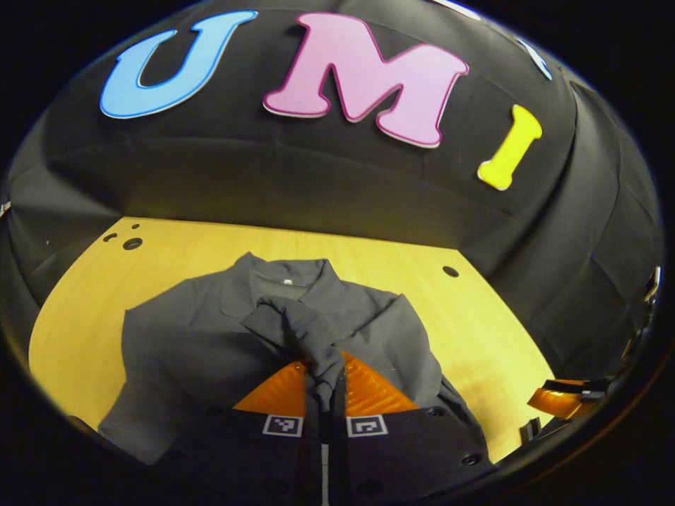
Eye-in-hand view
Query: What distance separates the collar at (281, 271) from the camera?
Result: 0.432 metres.
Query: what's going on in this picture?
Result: a fisheye view from a gripper with orange fingers shows a dark grey shirt on a light wooden table, with colorful letters on a black cloth backdrop behind it.
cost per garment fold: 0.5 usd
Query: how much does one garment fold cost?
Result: 0.5 usd
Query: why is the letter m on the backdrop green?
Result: it's not green, it's pink
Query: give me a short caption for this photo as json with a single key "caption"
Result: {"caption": "a gripper over a dark garment on a wooden table"}
